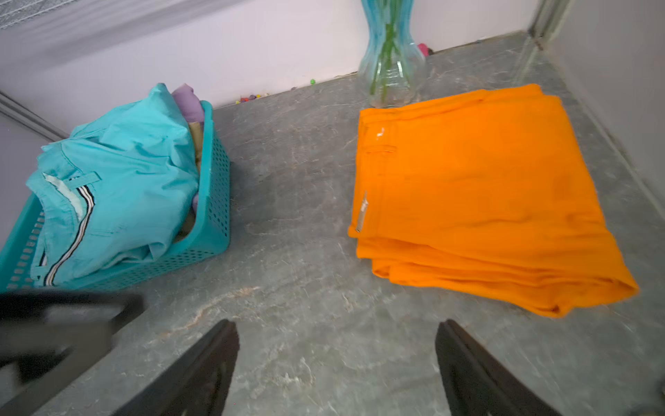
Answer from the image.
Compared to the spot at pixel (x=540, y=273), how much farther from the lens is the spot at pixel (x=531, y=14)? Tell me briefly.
The gap is 21.9 centimetres.
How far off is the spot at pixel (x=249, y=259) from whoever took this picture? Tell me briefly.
Estimated at 36.8 centimetres.
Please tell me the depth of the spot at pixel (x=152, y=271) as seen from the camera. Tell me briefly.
Close to 34.8 centimetres.
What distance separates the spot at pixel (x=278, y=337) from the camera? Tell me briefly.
Looks like 30.8 centimetres.
